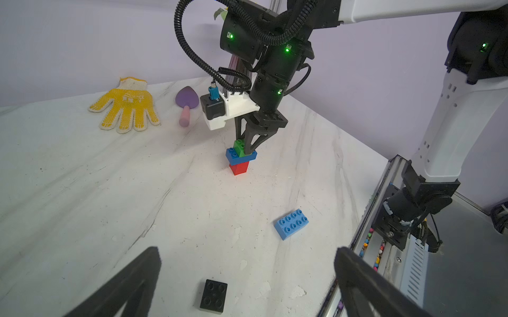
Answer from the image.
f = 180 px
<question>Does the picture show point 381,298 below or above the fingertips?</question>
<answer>Point 381,298 appears below the fingertips in the picture.</answer>
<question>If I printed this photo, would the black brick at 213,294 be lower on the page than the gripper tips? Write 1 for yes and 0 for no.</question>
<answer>1.</answer>
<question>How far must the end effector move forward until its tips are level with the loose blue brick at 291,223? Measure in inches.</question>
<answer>The fingertips would draw level with the loose blue brick at 291,223 after a forward move of 7.7 inches.</answer>
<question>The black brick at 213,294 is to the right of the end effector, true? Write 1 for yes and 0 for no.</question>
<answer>0</answer>
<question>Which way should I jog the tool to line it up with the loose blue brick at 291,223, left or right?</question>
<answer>In this image, the loose blue brick at 291,223 sits on the gripper's right.</answer>
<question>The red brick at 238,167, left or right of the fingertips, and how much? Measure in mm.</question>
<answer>The left/right gap between the gripper fingers and the red brick at 238,167 measures 27 millimeters left.</answer>
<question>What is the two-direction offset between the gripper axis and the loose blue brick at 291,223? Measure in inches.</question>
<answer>Aligning the claw with the loose blue brick at 291,223 in gripper coordinates takes 3.2 inches right and 7.2 inches down.</answer>
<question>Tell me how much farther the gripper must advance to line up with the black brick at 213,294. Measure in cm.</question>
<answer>The gripper's remaining advance to be level with the black brick at 213,294 is 7.7 centimeters.</answer>
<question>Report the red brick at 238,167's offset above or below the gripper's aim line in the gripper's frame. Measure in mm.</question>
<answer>In the end effector's frame, the vertical correction needed to align with the red brick at 238,167 is 121 millimeters down.</answer>
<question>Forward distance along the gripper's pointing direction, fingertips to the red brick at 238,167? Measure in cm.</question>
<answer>Ignoring sideways offset, the red brick at 238,167 is ahead of the fingertips along the tool axis by 29.4 centimeters.</answer>
